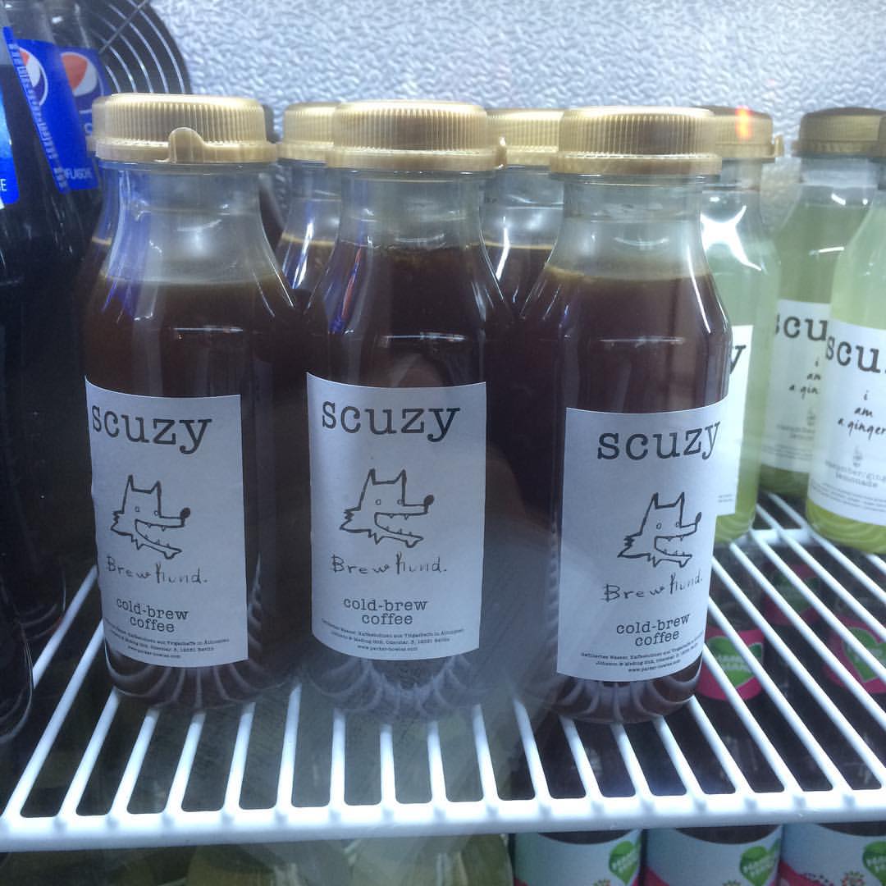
> The gold screw cap seen at (x=183, y=130) and the pale green lemonade bottle seen at (x=741, y=301): which of them is farther from the lens?
pale green lemonade bottle
> What's the depth of the glass bottle of cold brew coffee seen at (x=405, y=416) in this frame, in inches? Digits only.
15.6
> Tell me the distance from the viewpoint to the surface at (x=301, y=419). Answer in inches. Digits only.
16.6
> Between the glass bottle of cold brew coffee seen at (x=405, y=416) and the surface at (x=498, y=485), how far is it, in inches? Digits only.
1.7
